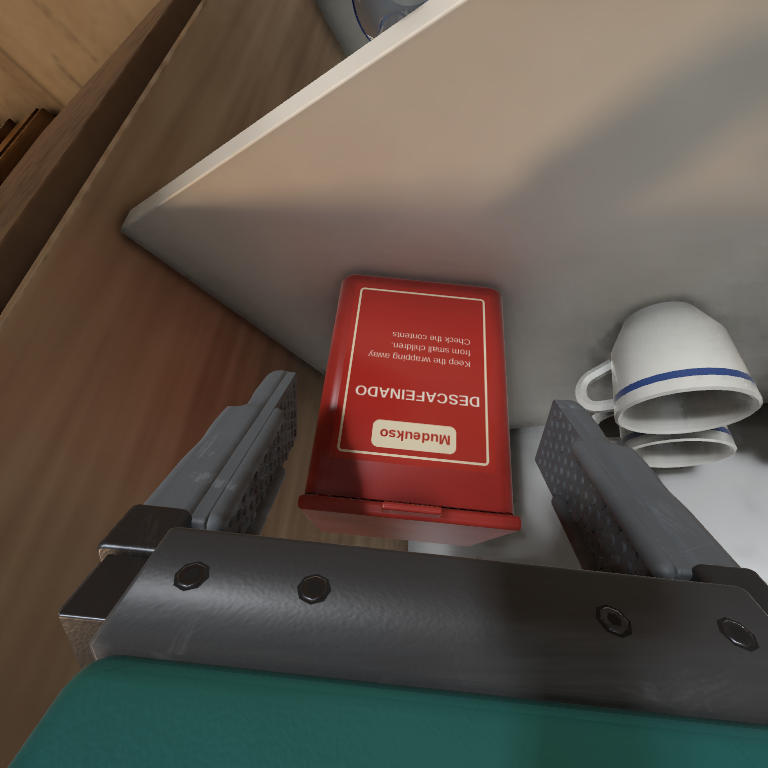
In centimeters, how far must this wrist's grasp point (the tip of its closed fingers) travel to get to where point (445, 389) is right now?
3.8

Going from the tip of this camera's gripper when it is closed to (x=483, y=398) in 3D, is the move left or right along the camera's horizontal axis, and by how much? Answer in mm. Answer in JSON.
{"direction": "right", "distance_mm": 33}

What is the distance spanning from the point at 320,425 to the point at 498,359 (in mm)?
92

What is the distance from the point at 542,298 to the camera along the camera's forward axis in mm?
222

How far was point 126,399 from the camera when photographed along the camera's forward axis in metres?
0.195

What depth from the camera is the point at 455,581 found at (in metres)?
0.060

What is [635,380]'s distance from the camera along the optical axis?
201 mm

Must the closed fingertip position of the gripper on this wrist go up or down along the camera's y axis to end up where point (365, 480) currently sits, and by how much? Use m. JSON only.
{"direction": "down", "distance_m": 0.028}

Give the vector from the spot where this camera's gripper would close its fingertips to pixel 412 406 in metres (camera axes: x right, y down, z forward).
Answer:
(-0.001, -0.003, 0.029)

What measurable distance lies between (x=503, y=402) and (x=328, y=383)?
8.3 centimetres

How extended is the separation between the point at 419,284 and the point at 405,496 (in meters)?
0.112

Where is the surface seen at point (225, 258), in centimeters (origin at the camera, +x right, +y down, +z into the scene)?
(-8.7, -6.9, 21.6)

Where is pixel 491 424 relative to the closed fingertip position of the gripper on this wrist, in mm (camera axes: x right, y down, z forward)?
(35, 5, 26)

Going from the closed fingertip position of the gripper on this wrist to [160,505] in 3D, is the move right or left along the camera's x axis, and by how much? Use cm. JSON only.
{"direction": "left", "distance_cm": 6.0}

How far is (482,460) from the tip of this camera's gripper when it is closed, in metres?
0.040

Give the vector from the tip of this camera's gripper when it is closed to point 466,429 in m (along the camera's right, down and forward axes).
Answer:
(0.023, 0.008, 0.025)

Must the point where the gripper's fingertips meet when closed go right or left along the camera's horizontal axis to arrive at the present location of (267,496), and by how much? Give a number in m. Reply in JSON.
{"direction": "left", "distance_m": 0.049}

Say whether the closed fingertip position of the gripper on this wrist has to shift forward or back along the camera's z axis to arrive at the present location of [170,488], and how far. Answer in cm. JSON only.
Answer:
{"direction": "back", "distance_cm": 6.7}

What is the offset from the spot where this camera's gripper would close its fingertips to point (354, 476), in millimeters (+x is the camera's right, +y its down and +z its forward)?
(-26, 26, 14)

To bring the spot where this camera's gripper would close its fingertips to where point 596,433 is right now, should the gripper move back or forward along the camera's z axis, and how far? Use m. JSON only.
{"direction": "back", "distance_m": 0.028}
